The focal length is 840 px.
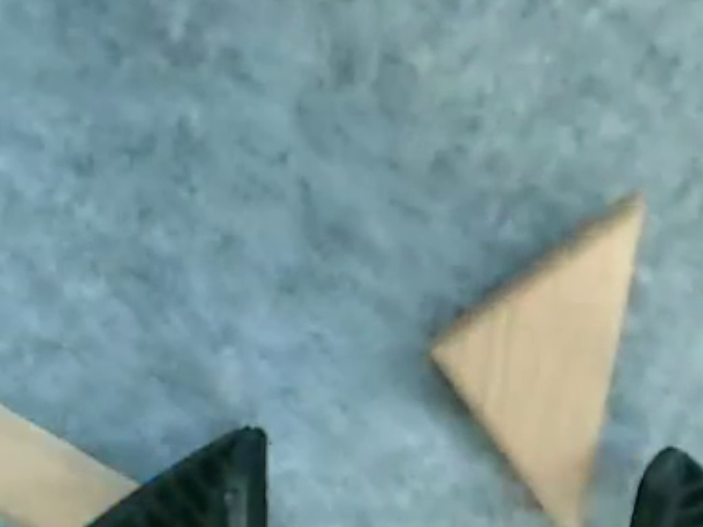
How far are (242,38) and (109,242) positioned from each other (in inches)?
1.32

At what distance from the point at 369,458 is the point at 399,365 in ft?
0.05

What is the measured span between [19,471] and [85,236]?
3.3 centimetres

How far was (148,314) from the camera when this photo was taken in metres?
0.12

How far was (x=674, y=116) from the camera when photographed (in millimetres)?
121

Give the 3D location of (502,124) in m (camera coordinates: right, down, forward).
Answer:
(0.021, -0.019, 0.120)

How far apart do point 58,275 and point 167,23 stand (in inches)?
1.48

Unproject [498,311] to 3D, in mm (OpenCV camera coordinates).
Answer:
(20, 6, 113)

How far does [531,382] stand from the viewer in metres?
0.11

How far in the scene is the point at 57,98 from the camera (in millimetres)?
114

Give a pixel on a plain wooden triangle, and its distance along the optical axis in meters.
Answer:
(554, 350), 0.114 meters

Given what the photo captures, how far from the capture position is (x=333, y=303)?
12.0cm

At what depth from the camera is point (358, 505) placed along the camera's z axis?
122mm

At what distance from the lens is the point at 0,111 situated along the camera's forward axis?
11.4 centimetres

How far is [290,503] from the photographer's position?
12.2 centimetres
